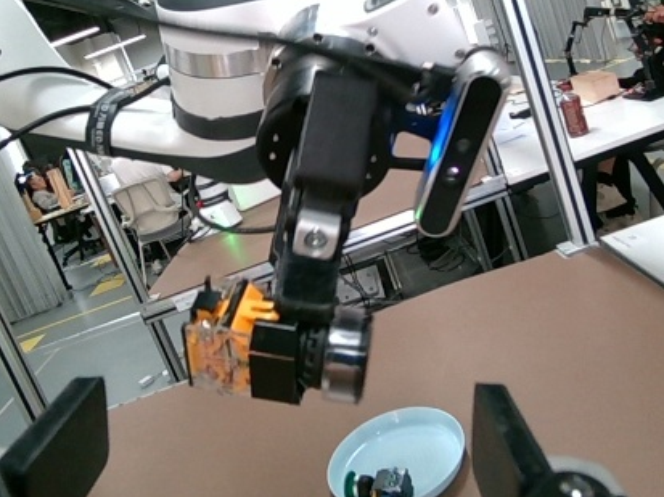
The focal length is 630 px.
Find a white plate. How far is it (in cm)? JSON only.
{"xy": [420, 439], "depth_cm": 82.1}
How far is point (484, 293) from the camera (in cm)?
120.7
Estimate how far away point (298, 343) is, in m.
0.362
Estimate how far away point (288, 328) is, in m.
0.361
